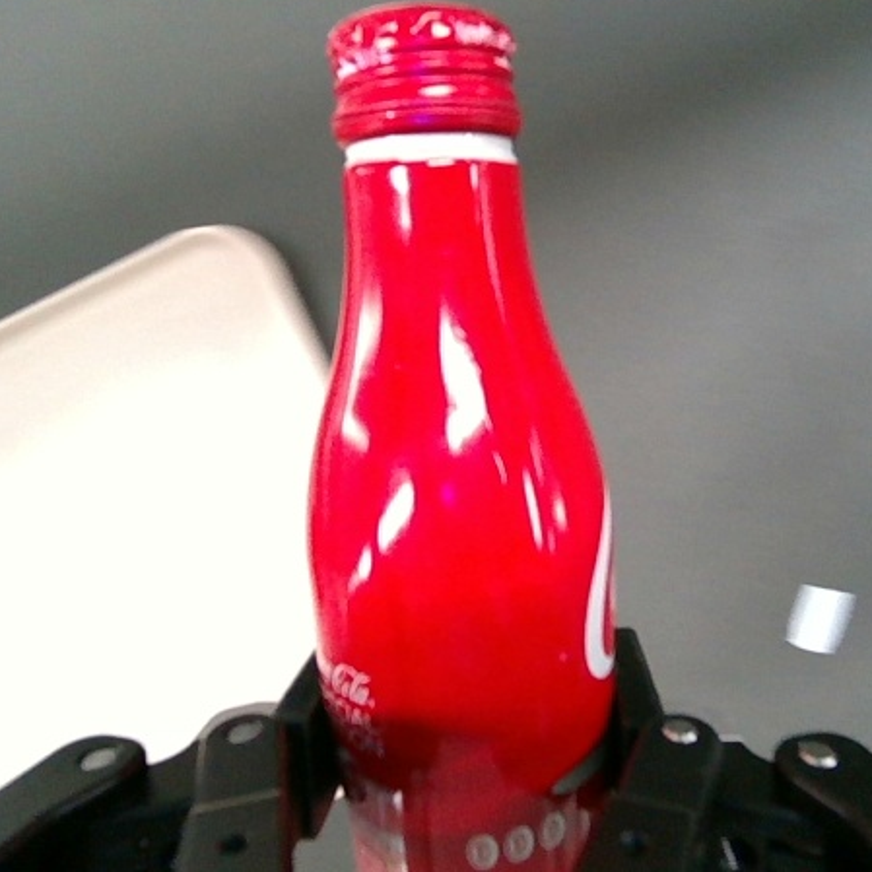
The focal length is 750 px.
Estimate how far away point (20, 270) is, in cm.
36.0
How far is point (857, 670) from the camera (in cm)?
33.9
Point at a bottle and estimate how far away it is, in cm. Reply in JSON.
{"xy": [461, 513], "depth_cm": 10.0}
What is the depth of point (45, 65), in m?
0.356
